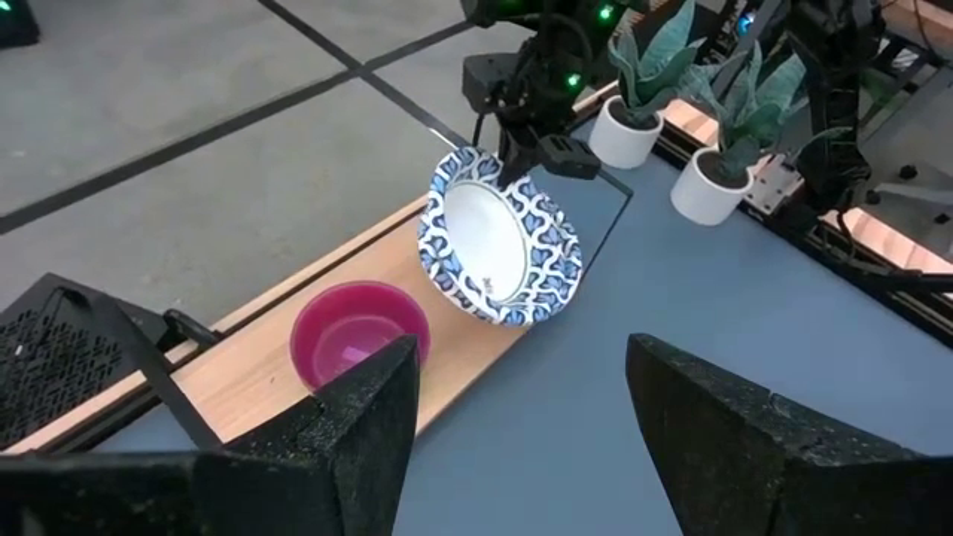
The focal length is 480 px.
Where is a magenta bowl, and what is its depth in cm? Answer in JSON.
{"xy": [362, 313], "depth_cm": 46.0}
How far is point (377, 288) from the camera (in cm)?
45.0
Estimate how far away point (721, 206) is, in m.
0.725
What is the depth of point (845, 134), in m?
0.593
